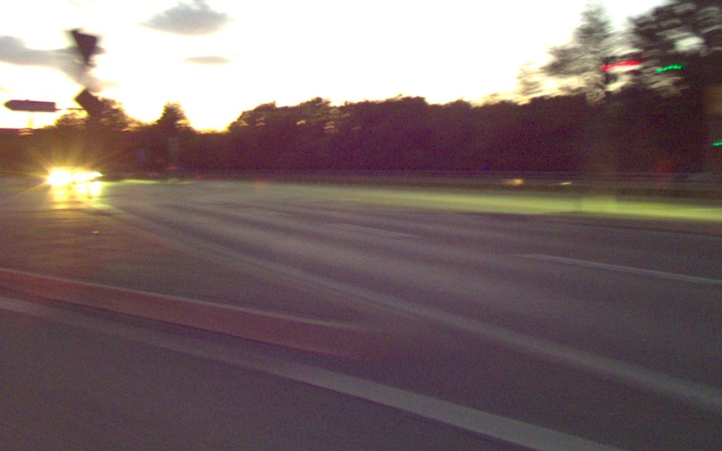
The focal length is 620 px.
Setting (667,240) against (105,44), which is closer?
(105,44)

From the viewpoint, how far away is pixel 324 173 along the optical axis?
202 feet

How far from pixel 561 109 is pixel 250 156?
4249cm

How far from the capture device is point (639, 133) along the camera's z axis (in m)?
35.2

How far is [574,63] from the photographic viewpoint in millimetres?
41008

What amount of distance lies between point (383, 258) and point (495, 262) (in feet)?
5.43

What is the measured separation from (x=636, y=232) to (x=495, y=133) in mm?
32079

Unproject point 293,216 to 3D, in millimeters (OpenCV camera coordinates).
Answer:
(-1870, -258, 17169)

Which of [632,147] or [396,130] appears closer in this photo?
[632,147]

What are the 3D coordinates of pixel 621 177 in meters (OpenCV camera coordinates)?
(15.02, -2.77, 36.42)

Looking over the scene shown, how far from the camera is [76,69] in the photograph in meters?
7.33

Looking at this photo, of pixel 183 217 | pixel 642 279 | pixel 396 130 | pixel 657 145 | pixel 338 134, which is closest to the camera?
pixel 642 279

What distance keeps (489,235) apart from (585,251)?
7.96 feet

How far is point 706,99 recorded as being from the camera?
1218 inches

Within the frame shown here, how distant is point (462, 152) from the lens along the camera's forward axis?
50.3 meters

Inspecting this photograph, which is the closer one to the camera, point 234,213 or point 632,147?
point 234,213

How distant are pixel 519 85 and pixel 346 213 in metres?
27.5

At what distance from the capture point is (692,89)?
33.0m

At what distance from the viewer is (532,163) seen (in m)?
41.5

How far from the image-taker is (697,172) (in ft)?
108

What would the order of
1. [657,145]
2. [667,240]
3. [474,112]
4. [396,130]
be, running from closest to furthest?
1. [667,240]
2. [657,145]
3. [474,112]
4. [396,130]

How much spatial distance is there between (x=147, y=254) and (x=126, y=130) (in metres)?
68.9

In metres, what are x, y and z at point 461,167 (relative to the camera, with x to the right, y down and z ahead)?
(7.48, -4.22, 46.76)
